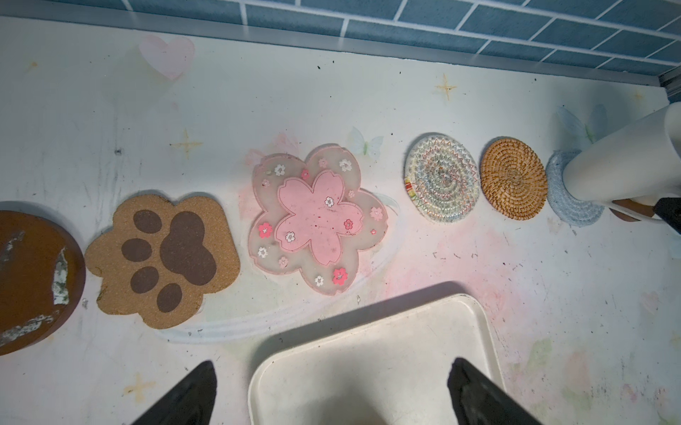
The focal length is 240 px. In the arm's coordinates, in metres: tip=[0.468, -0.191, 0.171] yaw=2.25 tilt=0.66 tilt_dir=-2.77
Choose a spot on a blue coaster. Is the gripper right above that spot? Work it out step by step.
Blue coaster: pixel (568, 205)
Where the gripper would land: (295, 307)
Offset right in the picture ~ 0.385 m
Offset up in the picture ~ 0.121 m
Picture right, in the arm's axes = (cos(yaw), sin(yaw)) = (cos(2.25), sin(2.25)) = (-0.628, 0.778)
Picture up, in the arm's axes = (-sin(yaw), cos(yaw)) = (-0.778, -0.628)
Move = offset right * picture right + offset up * picture up = 0.385 * (-0.628, 0.778) + 0.121 * (-0.778, -0.628) = (-0.336, 0.224) m
Goal = tip + move = (0.468, -0.191) + (-0.336, 0.224) = (0.132, 0.033) m
Distance to move = sqrt((-0.336)**2 + 0.224**2) = 0.404 m
Lined up (within 0.02 m)? 0.404 >= 0.02, so no
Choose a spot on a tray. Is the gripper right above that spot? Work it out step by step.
Tray: pixel (368, 331)
Where the gripper would land: (295, 307)
Offset right in the picture ~ 0.080 m
Offset up in the picture ~ -0.027 m
Picture right, in the arm's axes = (cos(yaw), sin(yaw)) = (cos(2.25), sin(2.25)) = (-0.628, 0.778)
Picture up, in the arm's axes = (-sin(yaw), cos(yaw)) = (-0.778, -0.628)
Move = offset right * picture right + offset up * picture up = 0.080 * (-0.628, 0.778) + (-0.027) * (-0.778, -0.628) = (-0.029, 0.079) m
Goal = tip + move = (0.468, -0.191) + (-0.029, 0.079) = (0.439, -0.112) m
Distance to move = sqrt((-0.029)**2 + 0.079**2) = 0.084 m
Lined up (within 0.02 m)? 0.084 >= 0.02, so no
